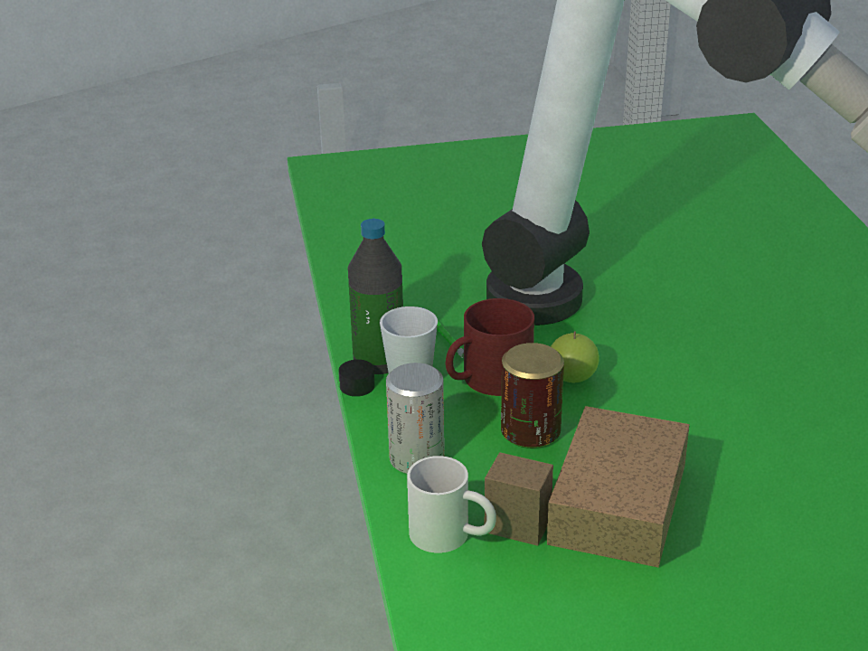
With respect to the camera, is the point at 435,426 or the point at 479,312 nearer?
the point at 435,426

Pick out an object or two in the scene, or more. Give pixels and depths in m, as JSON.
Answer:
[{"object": "box", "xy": [519, 497], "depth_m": 1.420}]

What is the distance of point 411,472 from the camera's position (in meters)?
1.434

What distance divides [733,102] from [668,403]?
270.3 cm

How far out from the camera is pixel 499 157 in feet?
7.478

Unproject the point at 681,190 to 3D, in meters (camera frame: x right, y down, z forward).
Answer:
(0.408, -0.223, 2.164)

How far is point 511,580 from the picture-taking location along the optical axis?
140.2 cm

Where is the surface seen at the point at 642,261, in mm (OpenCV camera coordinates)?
(313, -96, 1969)

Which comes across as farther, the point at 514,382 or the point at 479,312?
the point at 479,312

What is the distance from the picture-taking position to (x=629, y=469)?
1.458 meters

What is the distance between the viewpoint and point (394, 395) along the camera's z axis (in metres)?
1.497

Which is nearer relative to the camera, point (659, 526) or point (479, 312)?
point (659, 526)

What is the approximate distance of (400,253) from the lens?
78.78 inches

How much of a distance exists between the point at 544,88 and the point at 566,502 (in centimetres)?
54.6

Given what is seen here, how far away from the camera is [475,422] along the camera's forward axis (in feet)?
5.376

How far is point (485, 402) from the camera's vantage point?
5.491 feet

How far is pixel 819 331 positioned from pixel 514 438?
499 mm

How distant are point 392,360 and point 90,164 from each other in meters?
2.457
